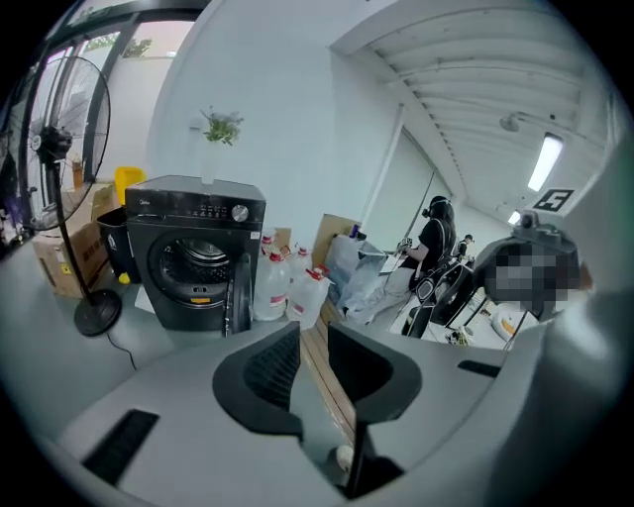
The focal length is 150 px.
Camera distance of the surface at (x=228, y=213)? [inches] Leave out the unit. 20.3
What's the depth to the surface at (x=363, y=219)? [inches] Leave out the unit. 75.0
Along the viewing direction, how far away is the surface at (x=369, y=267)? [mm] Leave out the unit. 1580
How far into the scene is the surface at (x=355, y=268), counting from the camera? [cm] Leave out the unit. 146.8
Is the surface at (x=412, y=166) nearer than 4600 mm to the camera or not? yes
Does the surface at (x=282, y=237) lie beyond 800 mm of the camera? yes
